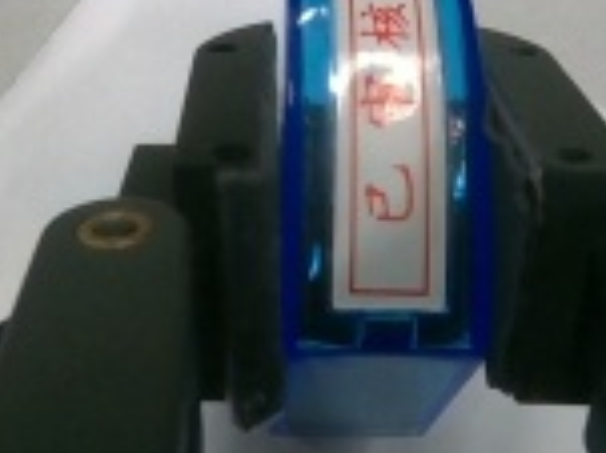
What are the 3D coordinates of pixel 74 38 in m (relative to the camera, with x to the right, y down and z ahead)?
(-0.037, -0.031, 0.140)

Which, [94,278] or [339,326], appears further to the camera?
[339,326]

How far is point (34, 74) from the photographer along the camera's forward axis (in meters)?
0.14

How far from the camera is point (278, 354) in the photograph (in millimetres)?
94

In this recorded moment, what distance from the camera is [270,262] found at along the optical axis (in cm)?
8.8

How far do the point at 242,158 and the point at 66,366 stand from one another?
31mm

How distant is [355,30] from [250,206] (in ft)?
0.09

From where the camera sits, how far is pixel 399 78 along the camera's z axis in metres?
0.10

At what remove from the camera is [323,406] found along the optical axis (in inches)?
4.27

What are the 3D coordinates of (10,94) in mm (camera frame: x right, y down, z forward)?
(-46, -21, 135)

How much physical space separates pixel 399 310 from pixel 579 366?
0.02 meters

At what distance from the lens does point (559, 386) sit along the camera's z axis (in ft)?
0.31

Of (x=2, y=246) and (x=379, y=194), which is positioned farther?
(x=2, y=246)

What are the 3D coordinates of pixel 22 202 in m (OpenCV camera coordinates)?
(-0.042, -0.004, 0.129)

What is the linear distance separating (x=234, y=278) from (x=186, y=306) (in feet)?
0.06

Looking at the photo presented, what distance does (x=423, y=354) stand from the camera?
0.10 m

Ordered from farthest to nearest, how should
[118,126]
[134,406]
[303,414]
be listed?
1. [118,126]
2. [303,414]
3. [134,406]

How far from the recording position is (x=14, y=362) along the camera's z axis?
63mm

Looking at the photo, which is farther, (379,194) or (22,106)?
(22,106)

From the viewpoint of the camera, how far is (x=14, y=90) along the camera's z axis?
0.14 m

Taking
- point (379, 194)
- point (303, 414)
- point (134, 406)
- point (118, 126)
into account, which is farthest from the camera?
point (118, 126)

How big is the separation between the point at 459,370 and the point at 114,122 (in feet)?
0.22
